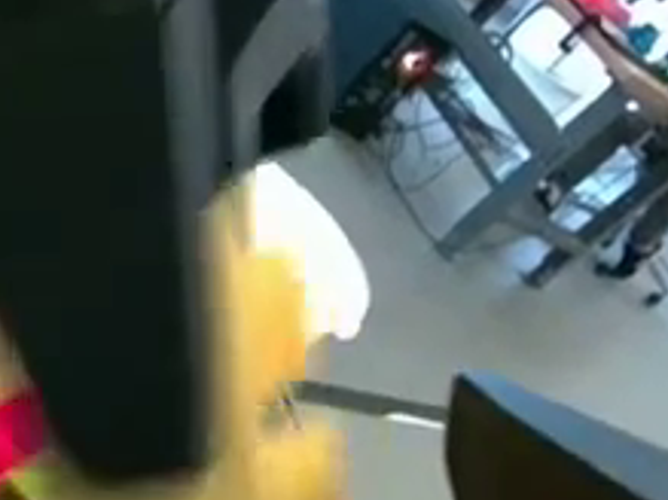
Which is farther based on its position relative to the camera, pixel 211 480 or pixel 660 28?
pixel 660 28

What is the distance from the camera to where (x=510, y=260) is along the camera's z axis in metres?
4.068

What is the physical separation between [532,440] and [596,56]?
3508 mm

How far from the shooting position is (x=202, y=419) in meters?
0.081

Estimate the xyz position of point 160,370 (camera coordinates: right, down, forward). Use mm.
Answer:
(-14, 10, 80)

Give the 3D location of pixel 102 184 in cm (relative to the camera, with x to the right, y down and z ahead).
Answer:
(-1.8, -0.5, 7.7)

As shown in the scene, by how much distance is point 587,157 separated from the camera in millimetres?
3688

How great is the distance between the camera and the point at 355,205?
3428 mm

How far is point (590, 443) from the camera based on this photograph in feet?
0.310

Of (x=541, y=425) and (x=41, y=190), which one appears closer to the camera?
(x=41, y=190)

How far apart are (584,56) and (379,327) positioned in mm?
1476

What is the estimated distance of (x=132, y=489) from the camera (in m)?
0.083

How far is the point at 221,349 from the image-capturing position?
0.083 meters

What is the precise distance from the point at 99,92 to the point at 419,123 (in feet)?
13.047

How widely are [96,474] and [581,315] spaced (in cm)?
419.2

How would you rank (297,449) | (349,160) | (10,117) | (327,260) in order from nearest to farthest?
(10,117) < (297,449) < (327,260) < (349,160)

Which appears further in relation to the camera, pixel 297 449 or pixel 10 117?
pixel 297 449

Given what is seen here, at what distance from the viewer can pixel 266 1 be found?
0.132 m

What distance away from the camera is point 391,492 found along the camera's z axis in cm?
244.8

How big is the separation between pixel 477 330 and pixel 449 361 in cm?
29.9

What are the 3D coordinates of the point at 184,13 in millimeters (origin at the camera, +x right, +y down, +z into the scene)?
(-12, -18, 77)

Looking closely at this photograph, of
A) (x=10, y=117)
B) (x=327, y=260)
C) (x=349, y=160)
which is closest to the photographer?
(x=10, y=117)

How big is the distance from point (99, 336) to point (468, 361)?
3.172 m
